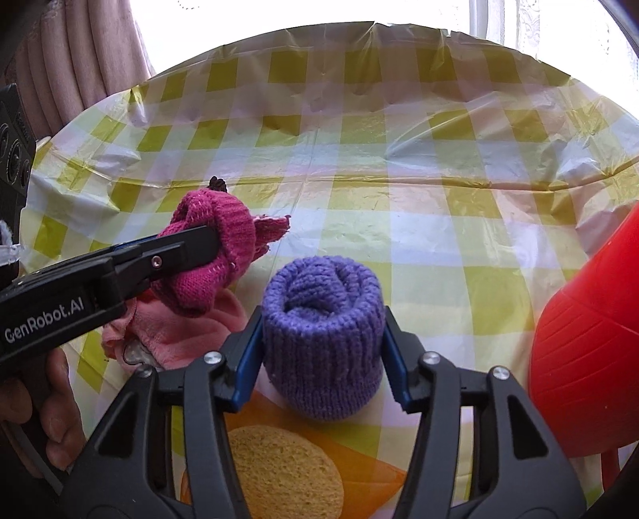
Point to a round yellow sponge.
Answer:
(280, 471)

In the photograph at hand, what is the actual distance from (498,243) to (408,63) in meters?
0.27

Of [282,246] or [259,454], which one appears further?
[282,246]

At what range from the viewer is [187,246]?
4.14 inches

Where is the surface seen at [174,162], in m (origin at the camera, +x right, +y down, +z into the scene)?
(-0.222, -0.130, 0.304)

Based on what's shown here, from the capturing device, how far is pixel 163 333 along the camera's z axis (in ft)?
0.40

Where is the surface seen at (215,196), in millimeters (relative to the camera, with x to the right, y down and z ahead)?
(-58, -29, 123)

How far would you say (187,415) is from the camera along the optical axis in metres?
0.05

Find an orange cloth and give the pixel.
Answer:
[372,471]

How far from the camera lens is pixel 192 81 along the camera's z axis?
0.31 m

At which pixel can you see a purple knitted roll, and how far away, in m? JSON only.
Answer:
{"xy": [324, 339], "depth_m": 0.079}

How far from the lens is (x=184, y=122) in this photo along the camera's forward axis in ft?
1.06

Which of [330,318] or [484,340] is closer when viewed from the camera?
[330,318]

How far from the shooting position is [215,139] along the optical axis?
1.026 ft

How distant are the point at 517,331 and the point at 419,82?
0.32 m

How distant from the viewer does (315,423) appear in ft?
0.37

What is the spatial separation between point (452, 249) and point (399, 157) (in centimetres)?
13.0

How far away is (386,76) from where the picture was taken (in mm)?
273

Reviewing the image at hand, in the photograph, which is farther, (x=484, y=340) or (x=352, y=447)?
(x=484, y=340)

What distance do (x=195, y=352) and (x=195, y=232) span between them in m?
0.07
